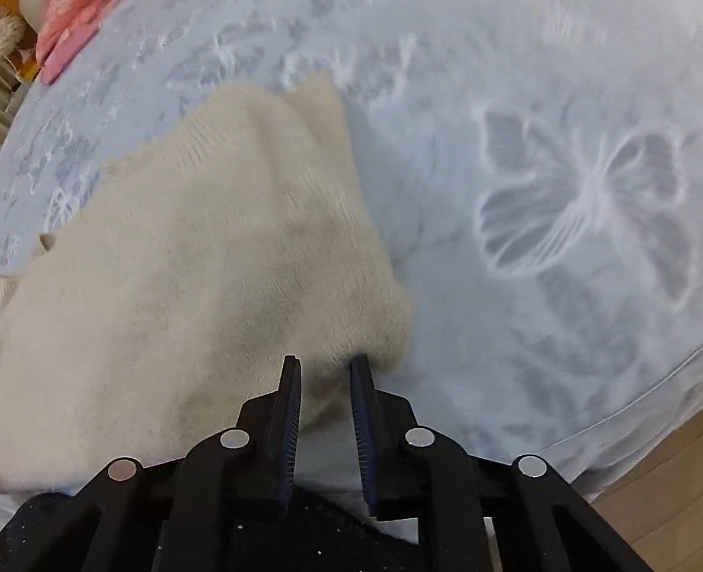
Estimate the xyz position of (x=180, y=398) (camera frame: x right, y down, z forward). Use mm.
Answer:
(-81, 54, 157)

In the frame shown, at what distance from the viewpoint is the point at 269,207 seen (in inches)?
6.75

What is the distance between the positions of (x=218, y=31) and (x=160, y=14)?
1.042 feet

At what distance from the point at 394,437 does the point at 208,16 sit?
527mm

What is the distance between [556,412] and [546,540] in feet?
0.341

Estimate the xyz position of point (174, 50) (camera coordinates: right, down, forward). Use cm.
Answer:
(-22.2, -30.4, 36.5)

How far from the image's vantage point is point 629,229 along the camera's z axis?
0.148 metres

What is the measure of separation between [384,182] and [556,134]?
107mm

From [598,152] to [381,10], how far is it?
0.692 ft

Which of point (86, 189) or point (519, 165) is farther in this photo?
point (86, 189)

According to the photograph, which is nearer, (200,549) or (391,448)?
(200,549)

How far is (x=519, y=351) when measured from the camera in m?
0.154

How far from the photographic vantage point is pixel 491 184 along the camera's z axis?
183 millimetres

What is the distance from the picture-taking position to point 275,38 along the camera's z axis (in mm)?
283

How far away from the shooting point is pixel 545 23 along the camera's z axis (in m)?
0.199

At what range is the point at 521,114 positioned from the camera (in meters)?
0.187

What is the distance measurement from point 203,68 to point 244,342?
1.015ft

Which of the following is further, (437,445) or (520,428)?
(520,428)

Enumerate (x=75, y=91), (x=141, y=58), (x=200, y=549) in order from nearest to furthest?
(x=200, y=549) < (x=141, y=58) < (x=75, y=91)

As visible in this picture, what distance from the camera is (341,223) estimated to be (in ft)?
0.523

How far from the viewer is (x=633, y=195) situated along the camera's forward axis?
0.151m

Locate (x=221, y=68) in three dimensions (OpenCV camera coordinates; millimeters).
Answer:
(-123, -211, 297)

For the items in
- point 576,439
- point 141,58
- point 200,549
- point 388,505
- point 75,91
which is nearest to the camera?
point 200,549
